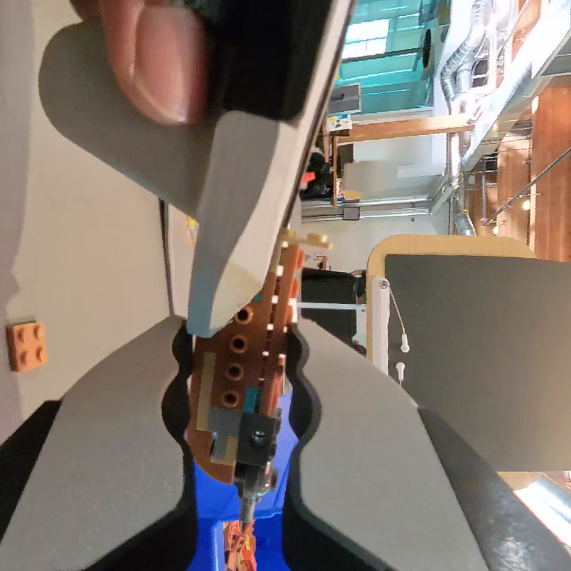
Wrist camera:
[request] Depth reading at the spot at (520,31)? No need to be exact.
[reply] 573 cm
[request] Depth reading at the spot at (300,54)? No need to be exact.
[reply] 9 cm
[request] Depth reading at the spot at (384,426)? No need to be exact.
[reply] 9 cm
[request] Depth reading at the spot at (566,233)? No need to be exact.
[reply] 539 cm
[request] Depth reading at the spot at (163,43)? No need to be exact.
[reply] 9 cm
[request] Depth reading at the spot at (560,370)? No need to be exact.
[reply] 65 cm
